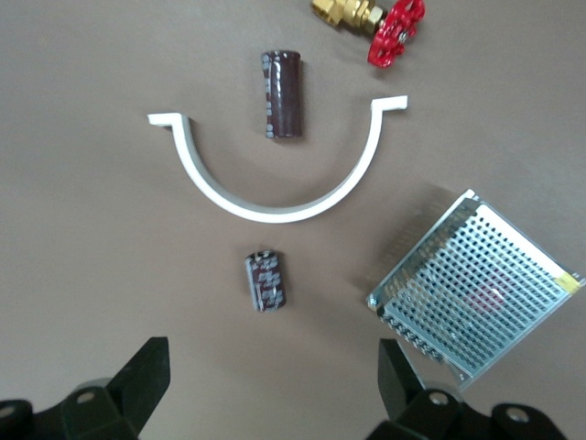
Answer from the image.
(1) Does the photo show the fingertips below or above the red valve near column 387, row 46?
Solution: below
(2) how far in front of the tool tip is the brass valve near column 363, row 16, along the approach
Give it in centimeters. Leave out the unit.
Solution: 9.8
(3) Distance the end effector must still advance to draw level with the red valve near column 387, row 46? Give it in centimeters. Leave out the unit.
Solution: 8.4
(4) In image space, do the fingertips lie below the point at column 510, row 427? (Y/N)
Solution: N
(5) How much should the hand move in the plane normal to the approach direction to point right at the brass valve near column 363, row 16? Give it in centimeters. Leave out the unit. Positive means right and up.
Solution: 5.7, 19.8
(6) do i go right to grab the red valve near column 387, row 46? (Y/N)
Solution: Y
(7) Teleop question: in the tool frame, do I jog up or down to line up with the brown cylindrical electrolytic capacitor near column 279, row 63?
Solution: up
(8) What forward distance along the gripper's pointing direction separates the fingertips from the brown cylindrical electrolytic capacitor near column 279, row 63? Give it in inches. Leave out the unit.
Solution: 4.2
